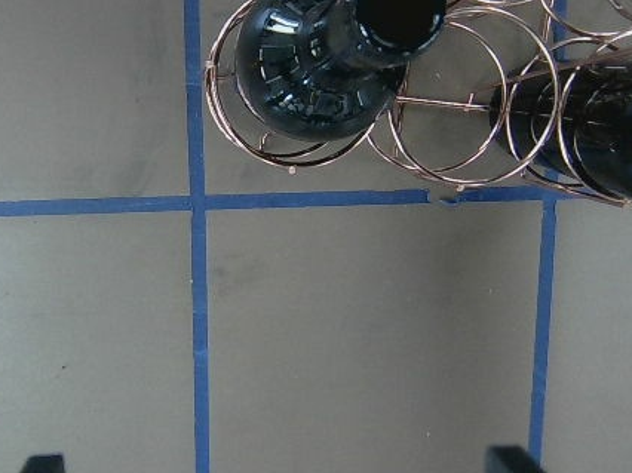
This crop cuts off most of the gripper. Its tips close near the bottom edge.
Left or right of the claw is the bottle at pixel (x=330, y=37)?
right
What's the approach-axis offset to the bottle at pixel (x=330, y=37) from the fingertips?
7.7 cm
